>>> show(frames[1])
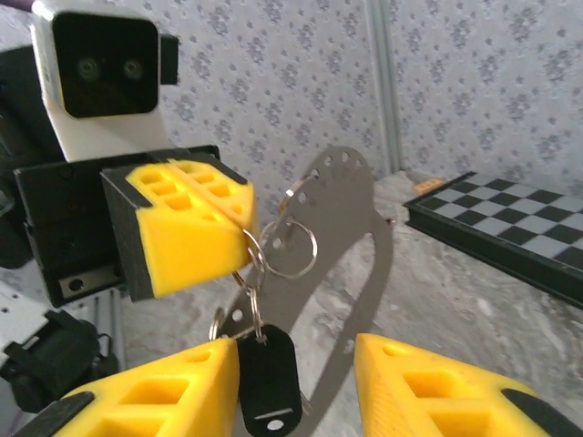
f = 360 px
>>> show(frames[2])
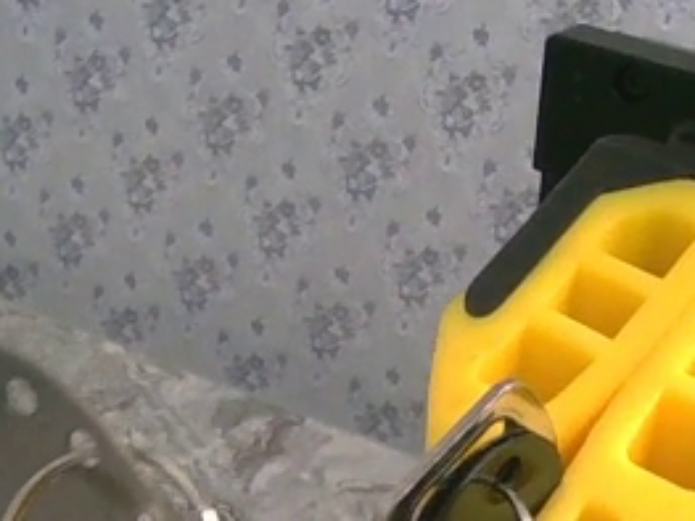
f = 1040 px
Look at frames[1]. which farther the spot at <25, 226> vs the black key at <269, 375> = The spot at <25, 226>.
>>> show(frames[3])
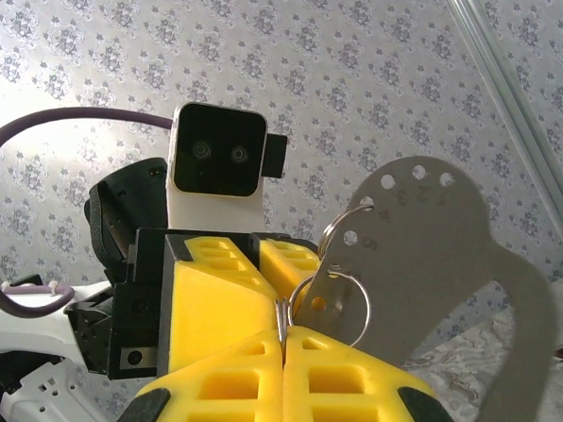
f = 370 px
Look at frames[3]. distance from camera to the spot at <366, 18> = 0.71 metres.
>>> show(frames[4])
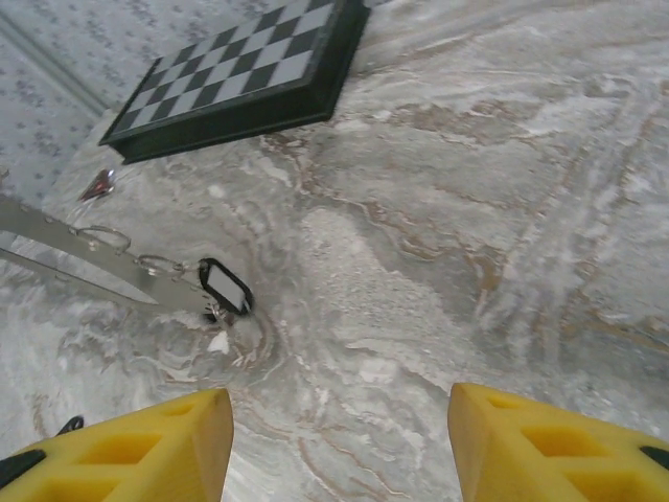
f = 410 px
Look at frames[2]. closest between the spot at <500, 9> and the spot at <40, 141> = The spot at <500, 9>.
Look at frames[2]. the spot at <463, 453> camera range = 0.10 metres.
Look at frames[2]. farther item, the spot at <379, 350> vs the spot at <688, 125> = The spot at <379, 350>.
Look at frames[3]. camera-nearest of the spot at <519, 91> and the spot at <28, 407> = The spot at <28, 407>.
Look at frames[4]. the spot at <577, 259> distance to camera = 0.22 metres.
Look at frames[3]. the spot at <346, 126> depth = 0.71 metres.
